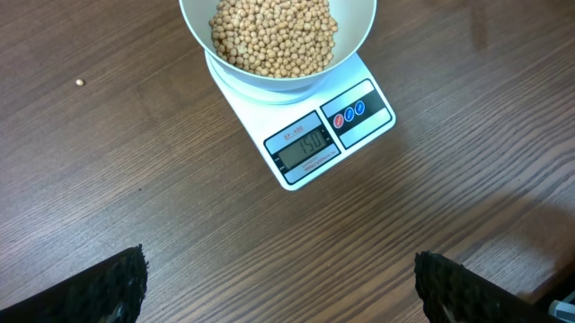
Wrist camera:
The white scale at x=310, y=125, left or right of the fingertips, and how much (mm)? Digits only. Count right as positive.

+24

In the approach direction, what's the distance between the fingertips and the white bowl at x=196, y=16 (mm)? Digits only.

213

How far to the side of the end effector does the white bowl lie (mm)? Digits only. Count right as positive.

-80

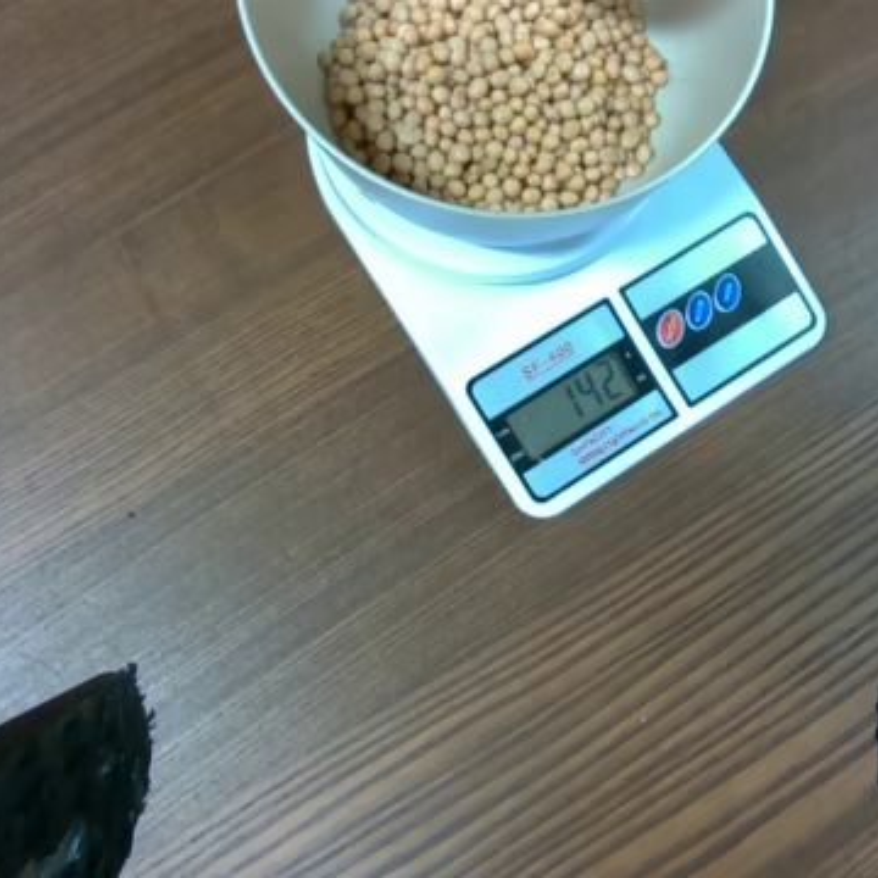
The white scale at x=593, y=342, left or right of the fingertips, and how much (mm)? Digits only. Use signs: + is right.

+24

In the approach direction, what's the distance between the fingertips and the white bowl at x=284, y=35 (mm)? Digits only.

218

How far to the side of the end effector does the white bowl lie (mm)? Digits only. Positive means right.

-81

